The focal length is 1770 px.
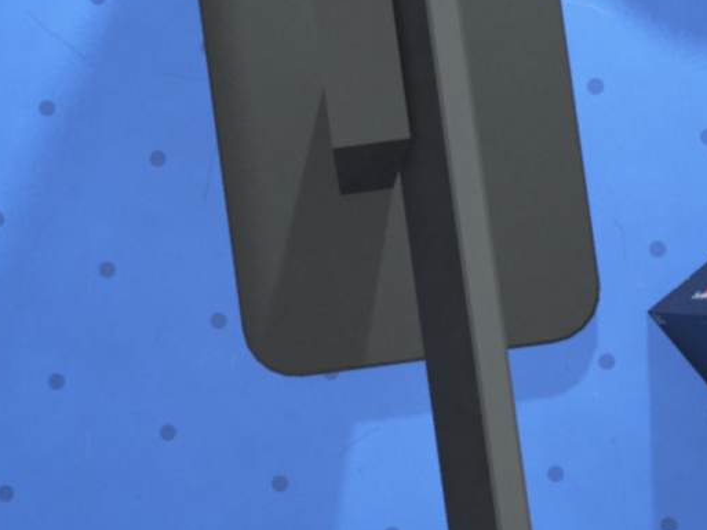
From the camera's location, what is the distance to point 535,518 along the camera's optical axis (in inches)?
33.13

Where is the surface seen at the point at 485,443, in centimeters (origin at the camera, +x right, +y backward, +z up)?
(3.1, -41.2, -4.2)

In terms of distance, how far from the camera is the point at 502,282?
83.3 cm

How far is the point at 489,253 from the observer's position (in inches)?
16.21

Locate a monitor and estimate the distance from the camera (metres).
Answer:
(353, 240), 0.834 metres

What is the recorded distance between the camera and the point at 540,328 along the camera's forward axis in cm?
83.3

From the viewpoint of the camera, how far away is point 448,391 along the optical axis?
22.43 inches

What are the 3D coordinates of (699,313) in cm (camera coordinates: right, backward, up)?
(13.9, -71.6, -1.9)

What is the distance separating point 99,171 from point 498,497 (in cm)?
47.1

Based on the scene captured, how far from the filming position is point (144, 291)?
844 millimetres

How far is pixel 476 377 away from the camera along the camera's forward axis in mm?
414

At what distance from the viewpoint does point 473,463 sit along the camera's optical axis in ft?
1.566
